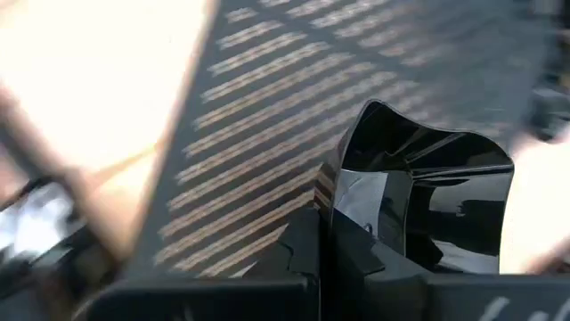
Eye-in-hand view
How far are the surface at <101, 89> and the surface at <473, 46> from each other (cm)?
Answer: 45.7 cm.
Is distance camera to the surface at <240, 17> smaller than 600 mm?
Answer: Yes.
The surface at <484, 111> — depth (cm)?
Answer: 39.3 cm.
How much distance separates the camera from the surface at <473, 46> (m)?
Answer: 0.386 m.
